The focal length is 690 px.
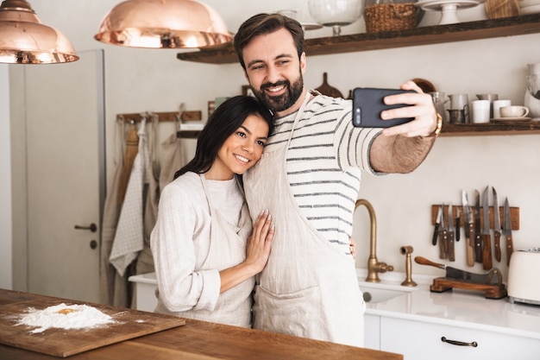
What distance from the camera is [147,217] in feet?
12.8

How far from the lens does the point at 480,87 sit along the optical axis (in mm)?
2998

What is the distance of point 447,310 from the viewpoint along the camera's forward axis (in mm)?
2662

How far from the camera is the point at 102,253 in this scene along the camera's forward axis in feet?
13.4

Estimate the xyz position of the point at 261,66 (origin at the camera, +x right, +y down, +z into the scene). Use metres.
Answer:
(-0.03, -0.35, 2.12)

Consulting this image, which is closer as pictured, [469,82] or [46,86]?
[469,82]

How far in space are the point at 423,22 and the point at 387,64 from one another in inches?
9.8

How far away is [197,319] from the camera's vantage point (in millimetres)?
2035

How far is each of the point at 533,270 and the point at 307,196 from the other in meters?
1.16

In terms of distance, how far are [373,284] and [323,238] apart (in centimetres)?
129

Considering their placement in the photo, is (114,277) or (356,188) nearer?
(356,188)

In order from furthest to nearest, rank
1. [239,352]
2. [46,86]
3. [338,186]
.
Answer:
[46,86], [338,186], [239,352]

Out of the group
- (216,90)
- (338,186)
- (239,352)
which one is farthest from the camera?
(216,90)

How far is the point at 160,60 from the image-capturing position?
4043 millimetres

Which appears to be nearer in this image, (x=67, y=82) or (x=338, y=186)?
(x=338, y=186)

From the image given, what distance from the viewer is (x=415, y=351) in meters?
2.60

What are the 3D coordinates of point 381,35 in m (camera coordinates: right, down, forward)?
(0.48, -0.62, 2.99)

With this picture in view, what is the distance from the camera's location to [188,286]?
6.70ft

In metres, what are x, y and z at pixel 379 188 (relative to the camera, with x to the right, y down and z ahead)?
(0.53, 0.04, 3.31)

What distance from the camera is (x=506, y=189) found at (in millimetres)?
2957

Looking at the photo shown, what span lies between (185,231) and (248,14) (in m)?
1.90

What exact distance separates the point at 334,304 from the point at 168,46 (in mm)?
875

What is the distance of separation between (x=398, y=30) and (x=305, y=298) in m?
1.42
